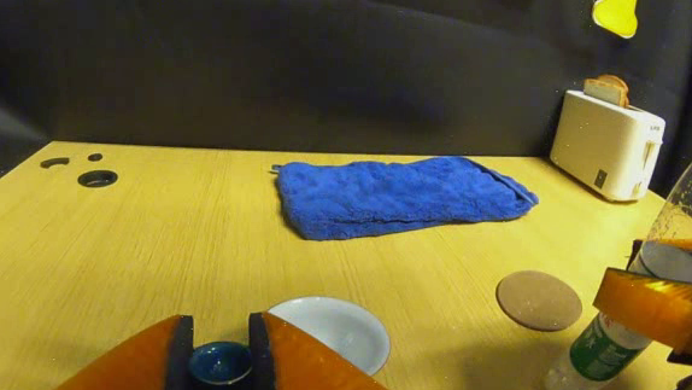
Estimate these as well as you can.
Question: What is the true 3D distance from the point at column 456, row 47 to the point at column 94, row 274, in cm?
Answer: Roughly 58.2 cm in a straight line.

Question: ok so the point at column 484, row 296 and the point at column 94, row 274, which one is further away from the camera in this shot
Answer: Farther: the point at column 484, row 296

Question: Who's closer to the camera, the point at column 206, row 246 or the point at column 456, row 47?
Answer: The point at column 206, row 246 is in front.

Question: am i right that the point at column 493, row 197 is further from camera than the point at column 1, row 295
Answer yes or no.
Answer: Yes.

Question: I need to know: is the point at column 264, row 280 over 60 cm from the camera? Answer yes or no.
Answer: No.

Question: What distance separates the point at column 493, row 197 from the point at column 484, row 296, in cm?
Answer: Close to 20.8 cm.

